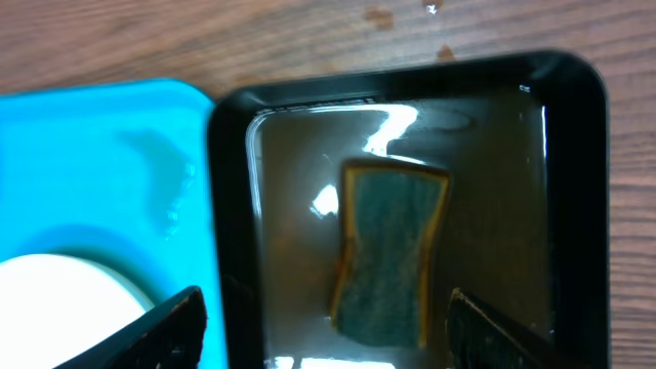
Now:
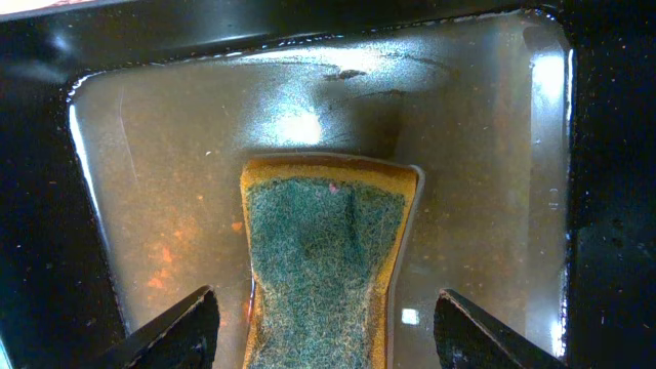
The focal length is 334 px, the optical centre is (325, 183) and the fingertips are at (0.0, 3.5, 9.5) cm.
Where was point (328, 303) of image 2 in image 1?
[396, 245]
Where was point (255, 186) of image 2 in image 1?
[358, 174]
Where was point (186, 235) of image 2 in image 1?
[303, 210]
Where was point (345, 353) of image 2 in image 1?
[403, 281]
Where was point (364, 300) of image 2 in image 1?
[416, 248]
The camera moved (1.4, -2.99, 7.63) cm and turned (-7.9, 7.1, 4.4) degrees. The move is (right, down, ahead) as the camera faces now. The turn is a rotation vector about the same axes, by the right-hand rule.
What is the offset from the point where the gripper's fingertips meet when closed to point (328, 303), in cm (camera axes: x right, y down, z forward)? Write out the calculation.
Match in image 1: (396, 245)
Lens distortion: small
Corrected for the turn = (396, 245) rotated by (7.9, -7.1, -4.4) degrees = (356, 194)
Parallax in y = 194 - 303 = -109 px
Pixels from centre = 194 - 183 = 11 px
Depth = (focal length · move down - pixels from centre · move ahead) / parallax = (334 · (-2.99) - 11 · 7.63) / (-109) = (-998.66 - 83.93) / (-109) = -1082.59 / (-109) = 9.9 cm
Right of the camera = (x - centre x) · depth / focal length = (328 - 325) · 9.9 / 334 = 0.1 cm
Down from the camera = (y - centre y) · depth / focal length = (303 - 183) · 9.9 / 334 = 3.6 cm
From the fingertips = (right, down, depth) - fingertips = (0.1, 3.6, 9.9) - (0.0, 3.5, 9.5) = (0.1, 0.1, 0.4) cm
Is that point where the fingertips would close? yes
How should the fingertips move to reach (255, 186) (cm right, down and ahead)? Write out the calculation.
Match in image 1: (358, 174)
Lens distortion: small
Corrected for the turn = (358, 174) rotated by (7.9, -7.1, -4.4) degrees = (314, 127)
Parallax in x = 314 - 255 = 59 px
Pixels from centre = 314 - 325 = -11 px
Depth = (focal length · move right - pixels from centre · move ahead) / parallax = (334 · 1.4 - (-11) · 7.63) / 59 = (467.6 - (-83.93)) / 59 = 551.53 / 59 = 9.3 cm
Right of the camera = (x - centre x) · depth / focal length = (255 - 325) · 9.3 / 334 = -1.9 cm
Down from the camera = (y - centre y) · depth / focal length = (186 - 183) · 9.3 / 334 = 0.1 cm
From the fingertips = (right, down, depth) - fingertips = (-1.9, 0.1, 9.3) - (0.0, 3.5, 9.5) = (-1.9, -3.4, -0.2) cm
Is that point where the fingertips would close? no
